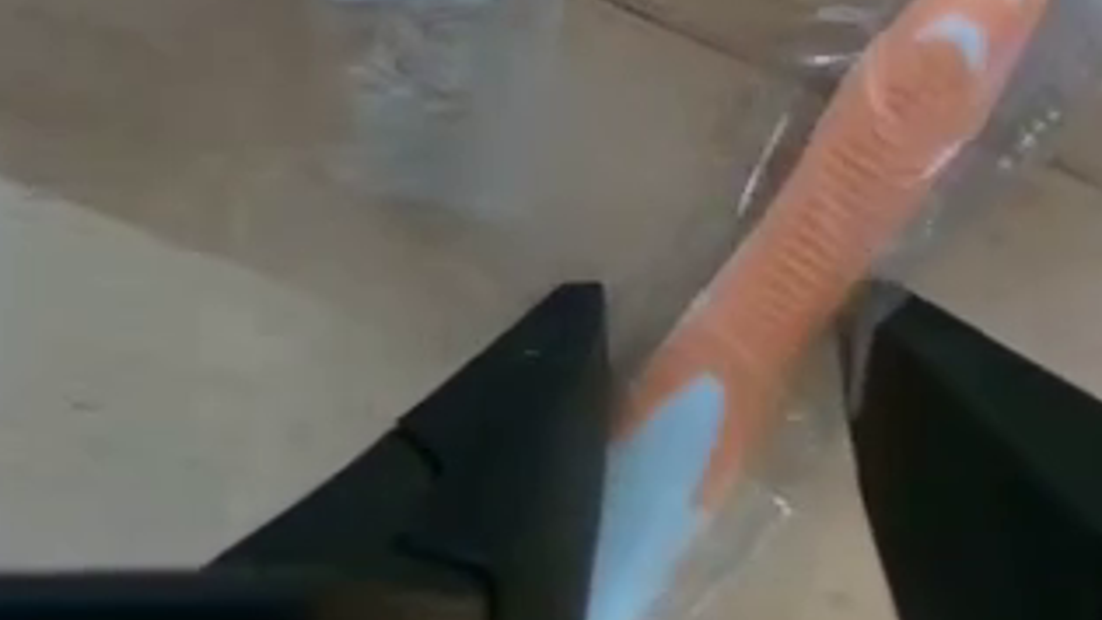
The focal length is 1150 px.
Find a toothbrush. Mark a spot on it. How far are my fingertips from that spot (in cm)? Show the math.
Where the fingertips would meet: pixel (752, 340), depth ≈ 10.9 cm
Toothbrush: pixel (914, 99), depth ≈ 10.0 cm
Forward = object depth - fingertip depth = 10.0 - 10.9 = -0.9 cm
Right of the fingertips ≈ 1.3 cm
Down from the fingertips ≈ -2.2 cm
Straight-line distance = sqrt(forward^2 + right^2 + down^2) = sqrt((-0.9)^2 + 1.3^2 + (-2.2)^2) = 2.7 cm
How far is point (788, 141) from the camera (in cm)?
10.4
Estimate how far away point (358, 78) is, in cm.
9.8
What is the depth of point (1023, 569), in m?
0.070
